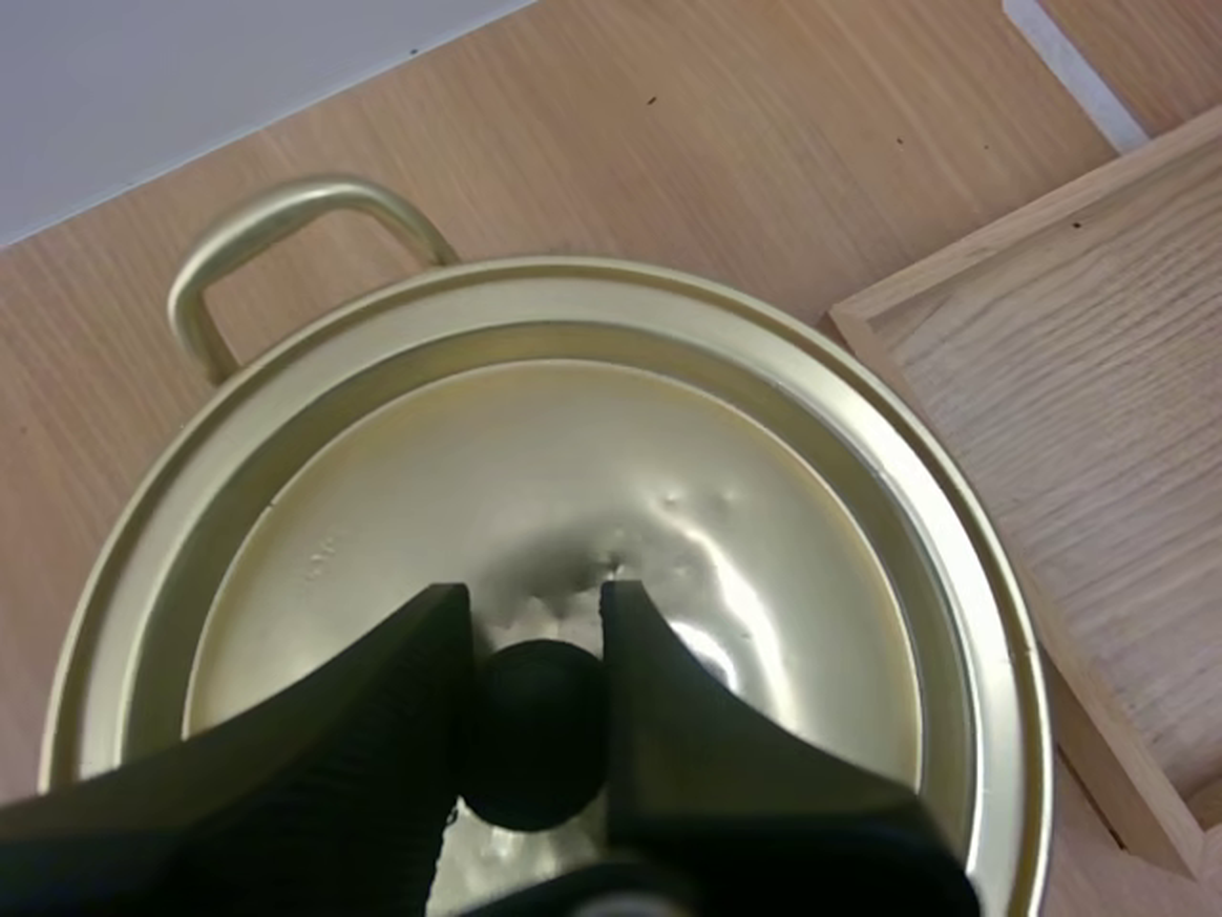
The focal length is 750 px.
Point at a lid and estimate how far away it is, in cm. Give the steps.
Pixel: (531, 430)
Opposite edges: (136, 497), (1025, 616)
Size in pixels = √((1025 - 136)² + (616 - 497)²) = 897 px
Actual size ≈ 16.1 cm
Depth = focal length · actual size / size in pixels = 750 · 16.1 / 897 = 13.5 cm
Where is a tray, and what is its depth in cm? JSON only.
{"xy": [1054, 342], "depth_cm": 21.5}
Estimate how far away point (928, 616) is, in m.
0.136
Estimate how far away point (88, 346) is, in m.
0.222
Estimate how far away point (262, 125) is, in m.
0.239
